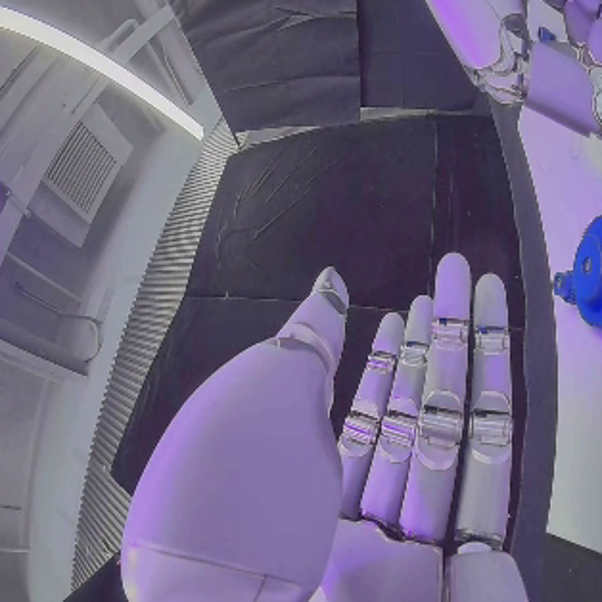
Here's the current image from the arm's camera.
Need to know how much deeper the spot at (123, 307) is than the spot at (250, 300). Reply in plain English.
It's 41 centimetres deeper.

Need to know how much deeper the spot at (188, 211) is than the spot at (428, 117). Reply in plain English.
It's 50 centimetres deeper.

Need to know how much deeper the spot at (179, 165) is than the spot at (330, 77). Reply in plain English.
It's 75 centimetres deeper.

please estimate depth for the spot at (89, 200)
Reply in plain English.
It's roughly 151 centimetres from the lens.

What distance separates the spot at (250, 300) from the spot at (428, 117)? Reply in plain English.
99 centimetres or so.

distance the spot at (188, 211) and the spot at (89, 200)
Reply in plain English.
Close to 86 centimetres.

